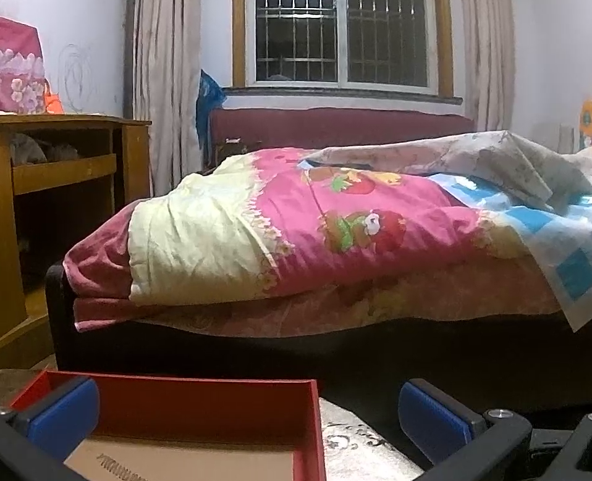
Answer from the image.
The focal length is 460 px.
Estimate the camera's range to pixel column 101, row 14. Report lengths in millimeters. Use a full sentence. Along the camera's viewing axis, pixel column 101, row 14 is 2334 millimeters out.
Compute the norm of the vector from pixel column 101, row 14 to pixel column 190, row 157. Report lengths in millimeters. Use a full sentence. Pixel column 101, row 14 and pixel column 190, row 157 sit about 1080 millimeters from each other.
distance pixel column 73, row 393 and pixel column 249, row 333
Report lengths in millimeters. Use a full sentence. The direct distance between pixel column 73, row 393 and pixel column 249, row 333 works out to 461 millimeters.
